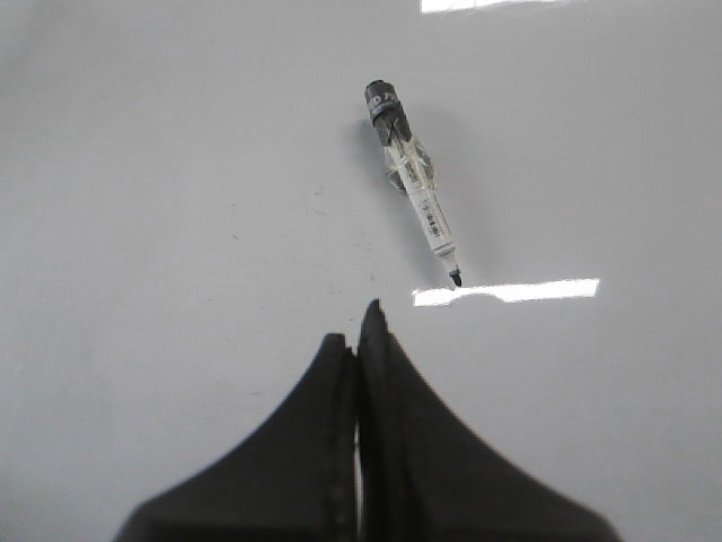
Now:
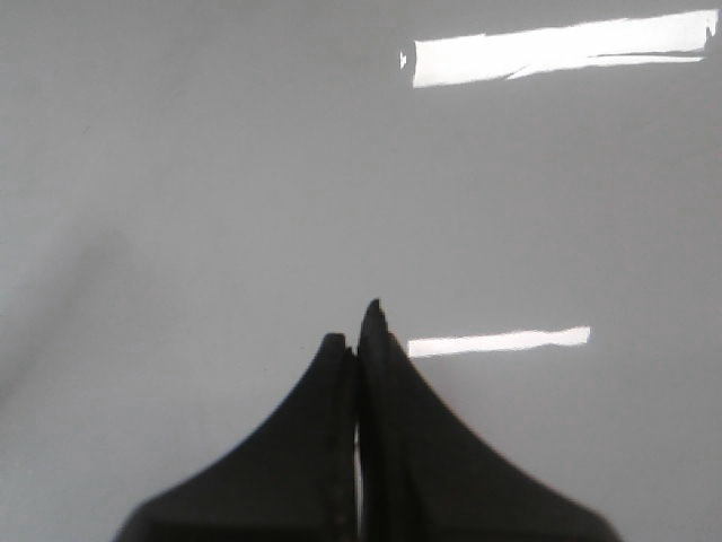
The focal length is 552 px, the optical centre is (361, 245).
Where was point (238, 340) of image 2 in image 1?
[221, 88]
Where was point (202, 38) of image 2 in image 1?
out of view
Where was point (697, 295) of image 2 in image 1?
out of view
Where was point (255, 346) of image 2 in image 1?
[241, 95]
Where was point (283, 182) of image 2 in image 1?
out of view
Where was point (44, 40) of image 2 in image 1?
out of view
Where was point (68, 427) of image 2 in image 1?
[26, 181]
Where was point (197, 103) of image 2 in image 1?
out of view
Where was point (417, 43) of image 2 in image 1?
out of view
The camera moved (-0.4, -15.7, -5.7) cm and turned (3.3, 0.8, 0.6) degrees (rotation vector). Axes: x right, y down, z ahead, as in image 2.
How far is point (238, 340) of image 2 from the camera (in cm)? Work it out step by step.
Match in image 1: (221, 88)
Lens distortion: small
Without the rotation = (221, 88) rotated by (-3.3, -0.8, -0.6) degrees = (213, 123)
Shift in y = 123 - 340 = -217 px
Pixels from centre = 123 - 245 = -122 px
Depth = (focal length × move down - pixels from centre × move ahead) / shift = (552 × (-15.7) - (-122) × (-5.7)) / (-217) = (-8666.4 - 695.4) / (-217) = -9361.8 / (-217) = 43.1 cm
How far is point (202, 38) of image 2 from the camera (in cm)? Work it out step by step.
Match in image 1: out of view, so can't triangulate
Estimated depth ≈ 48.2 cm
